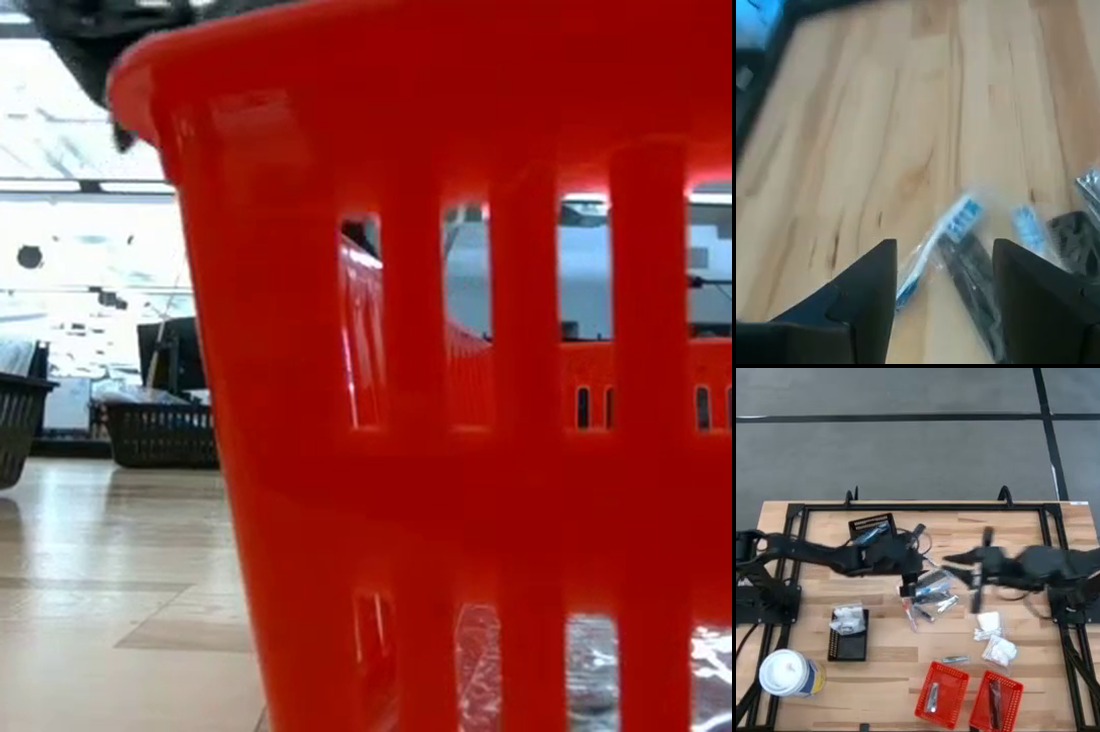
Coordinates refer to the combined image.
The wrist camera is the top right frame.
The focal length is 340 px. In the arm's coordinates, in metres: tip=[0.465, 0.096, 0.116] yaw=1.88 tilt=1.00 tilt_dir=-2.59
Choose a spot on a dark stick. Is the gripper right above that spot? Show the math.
Dark stick: at (975, 281)
Where the gripper would land: (1007, 334)
Error right in the image: about -0.015 m
Error up in the image: about 0.034 m
Image right, in the arm's axes = (cos(yaw), sin(yaw)) = (cos(1.88), sin(1.88)) = (-0.304, 0.953)
Image up, in the arm's axes = (-sin(yaw), cos(yaw)) = (-0.953, -0.304)
Move = error right * image right + error up * image up = -0.015 * (-0.304, 0.953) + 0.034 * (-0.953, -0.304) = (-0.028, -0.025) m
Goal = tip + move = (0.465, 0.096) + (-0.028, -0.025) = (0.437, 0.071) m
Distance to move = sqrt((-0.028)^2 + (-0.025)^2) = 0.038 m
Lined up (within 0.02 m)? 0.038 >= 0.02, so no
